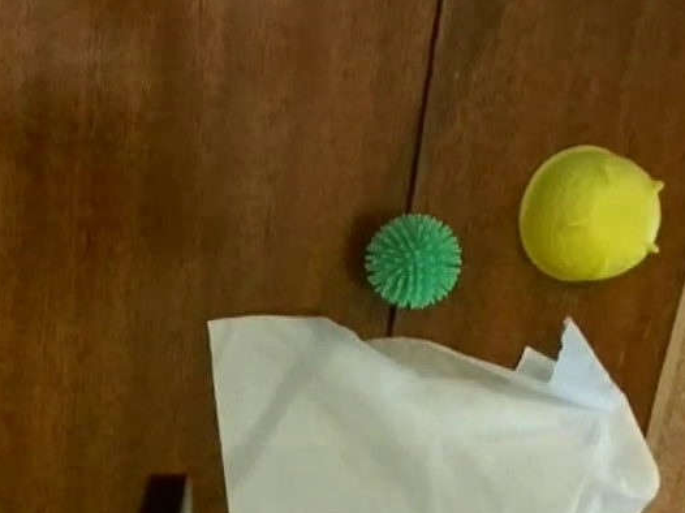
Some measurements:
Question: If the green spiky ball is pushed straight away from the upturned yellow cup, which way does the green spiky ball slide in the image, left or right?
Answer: left

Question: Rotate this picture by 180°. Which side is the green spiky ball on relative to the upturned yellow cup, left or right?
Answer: right

